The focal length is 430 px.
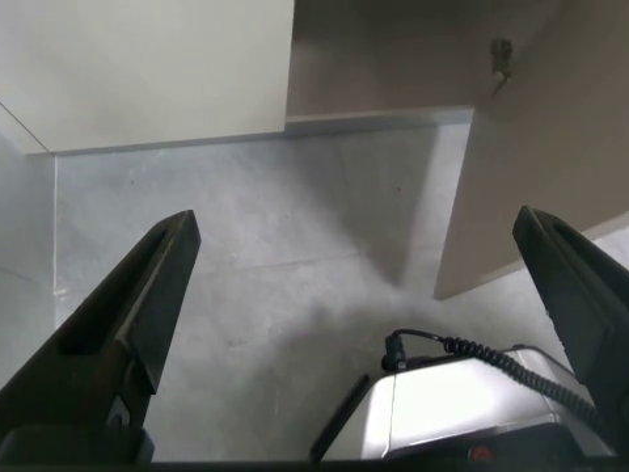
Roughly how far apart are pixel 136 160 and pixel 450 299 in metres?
0.661

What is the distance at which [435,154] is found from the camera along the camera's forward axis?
0.908 meters

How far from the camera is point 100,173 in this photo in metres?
0.803

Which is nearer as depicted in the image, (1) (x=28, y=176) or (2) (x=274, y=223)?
(1) (x=28, y=176)

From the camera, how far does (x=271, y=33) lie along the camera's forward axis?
1.768 ft

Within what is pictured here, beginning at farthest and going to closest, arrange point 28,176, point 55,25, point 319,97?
point 319,97 → point 28,176 → point 55,25

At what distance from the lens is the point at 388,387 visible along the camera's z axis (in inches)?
20.04

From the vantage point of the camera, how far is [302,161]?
861 millimetres

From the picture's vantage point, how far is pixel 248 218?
81.8 cm

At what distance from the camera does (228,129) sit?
2.361ft

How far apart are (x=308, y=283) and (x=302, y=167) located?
0.778ft

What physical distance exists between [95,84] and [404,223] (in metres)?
0.580

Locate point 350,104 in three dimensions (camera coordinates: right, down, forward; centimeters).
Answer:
(6.6, -24.2, 78.2)

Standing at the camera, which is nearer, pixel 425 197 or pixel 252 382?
pixel 252 382

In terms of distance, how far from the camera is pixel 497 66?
2.399 ft

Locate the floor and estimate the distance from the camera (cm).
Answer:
(303, 264), 80.7 cm

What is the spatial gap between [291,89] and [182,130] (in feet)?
0.697

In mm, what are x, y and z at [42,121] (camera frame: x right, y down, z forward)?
(-388, -164, 612)
